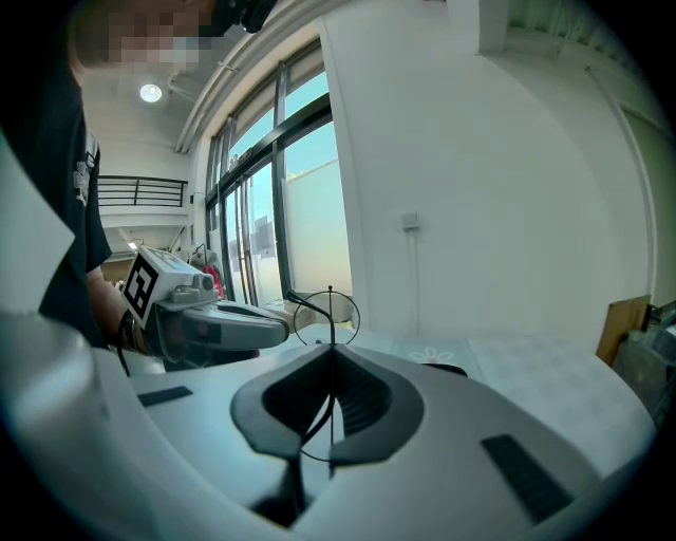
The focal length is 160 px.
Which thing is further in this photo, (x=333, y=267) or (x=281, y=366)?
(x=333, y=267)

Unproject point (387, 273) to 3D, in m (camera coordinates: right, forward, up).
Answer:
(0.276, 0.844, -0.038)

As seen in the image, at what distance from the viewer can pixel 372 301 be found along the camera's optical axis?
0.905m

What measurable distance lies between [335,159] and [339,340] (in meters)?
1.426

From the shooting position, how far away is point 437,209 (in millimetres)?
674

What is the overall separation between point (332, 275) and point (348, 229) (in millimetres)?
615

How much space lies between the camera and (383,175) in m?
0.779

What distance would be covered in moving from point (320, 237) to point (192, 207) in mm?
3356

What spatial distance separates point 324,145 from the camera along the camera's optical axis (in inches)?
51.64

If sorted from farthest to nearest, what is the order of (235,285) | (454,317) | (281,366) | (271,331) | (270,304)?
1. (235,285)
2. (270,304)
3. (454,317)
4. (271,331)
5. (281,366)

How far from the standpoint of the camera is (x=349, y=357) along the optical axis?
92 mm

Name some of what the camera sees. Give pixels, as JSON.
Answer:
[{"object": "case", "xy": [445, 370]}]

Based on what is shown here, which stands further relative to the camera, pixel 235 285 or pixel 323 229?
pixel 235 285

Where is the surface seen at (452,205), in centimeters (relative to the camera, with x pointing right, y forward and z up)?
(55.4, 63.5, 29.0)

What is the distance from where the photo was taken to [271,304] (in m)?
1.370

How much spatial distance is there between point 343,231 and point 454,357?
1132mm

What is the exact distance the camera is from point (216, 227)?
2667 mm

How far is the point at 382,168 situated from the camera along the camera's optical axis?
0.775 metres
